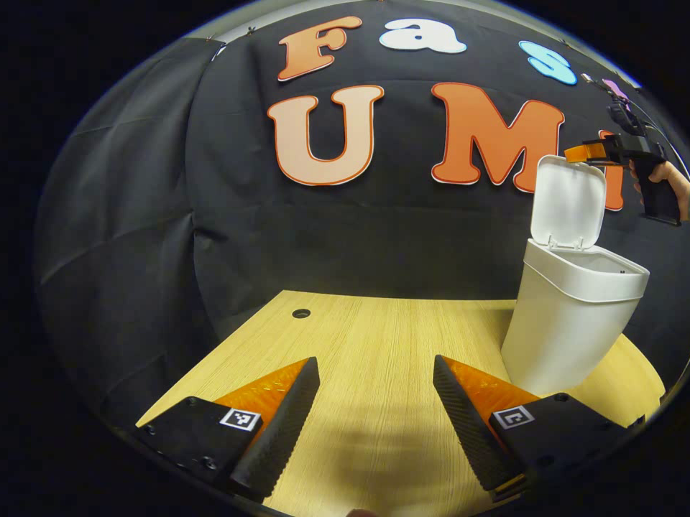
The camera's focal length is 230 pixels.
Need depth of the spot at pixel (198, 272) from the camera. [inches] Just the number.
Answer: 20.9
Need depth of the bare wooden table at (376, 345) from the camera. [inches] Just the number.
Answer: 19.2
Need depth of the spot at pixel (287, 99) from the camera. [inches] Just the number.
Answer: 17.1
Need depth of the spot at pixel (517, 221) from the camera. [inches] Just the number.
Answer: 18.1
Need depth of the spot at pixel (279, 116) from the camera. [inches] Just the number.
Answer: 17.9
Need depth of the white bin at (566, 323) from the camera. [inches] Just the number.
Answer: 7.6
